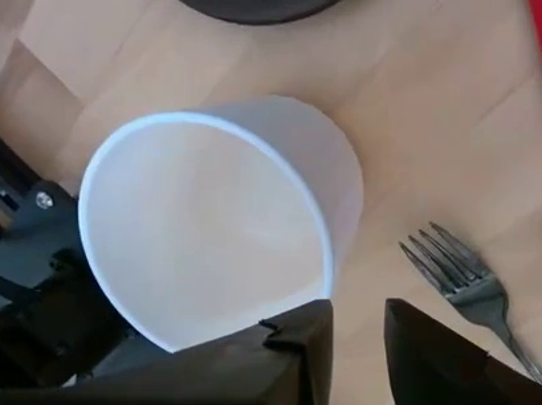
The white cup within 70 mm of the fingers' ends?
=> No
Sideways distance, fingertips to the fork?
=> Right: 70 mm
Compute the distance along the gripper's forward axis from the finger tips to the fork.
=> 100 mm
